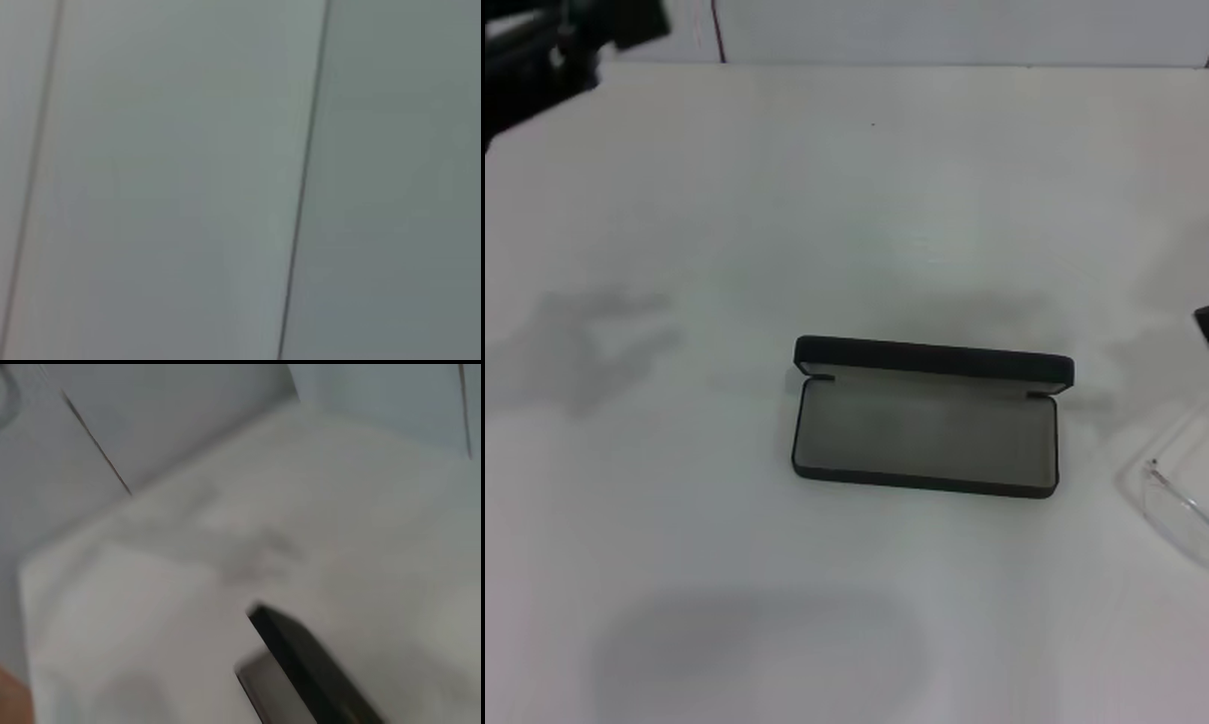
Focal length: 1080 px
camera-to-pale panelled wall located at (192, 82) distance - 0.79 m
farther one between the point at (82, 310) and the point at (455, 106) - the point at (455, 106)
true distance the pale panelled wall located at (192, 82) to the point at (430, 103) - 0.24 m
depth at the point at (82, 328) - 0.70 m
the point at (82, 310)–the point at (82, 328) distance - 0.01 m
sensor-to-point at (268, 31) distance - 0.88 m
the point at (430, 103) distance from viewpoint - 0.93 m
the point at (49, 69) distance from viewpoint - 0.64 m
